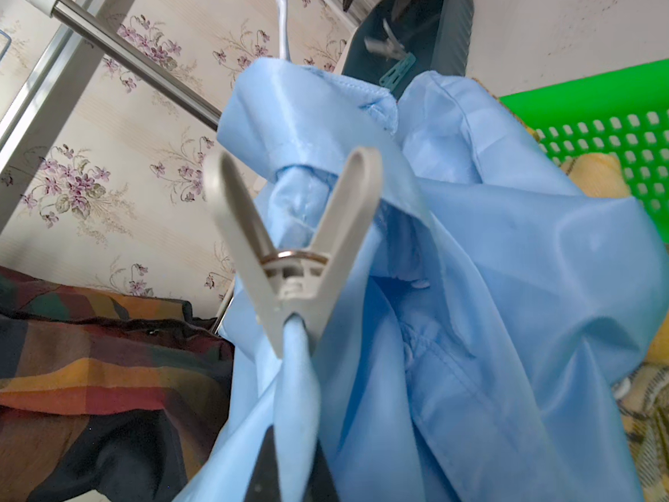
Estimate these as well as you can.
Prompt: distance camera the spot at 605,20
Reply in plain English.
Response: Close to 13.3 inches.

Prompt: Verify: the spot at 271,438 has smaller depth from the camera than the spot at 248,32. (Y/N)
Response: Y.

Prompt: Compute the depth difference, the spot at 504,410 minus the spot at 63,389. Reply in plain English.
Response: I'd say -3.8 inches.

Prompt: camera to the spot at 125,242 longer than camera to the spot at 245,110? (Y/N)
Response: Y.

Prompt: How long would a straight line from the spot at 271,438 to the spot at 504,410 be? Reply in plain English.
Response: Roughly 3.4 inches.

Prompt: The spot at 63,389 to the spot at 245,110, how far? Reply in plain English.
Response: Roughly 8.5 inches.

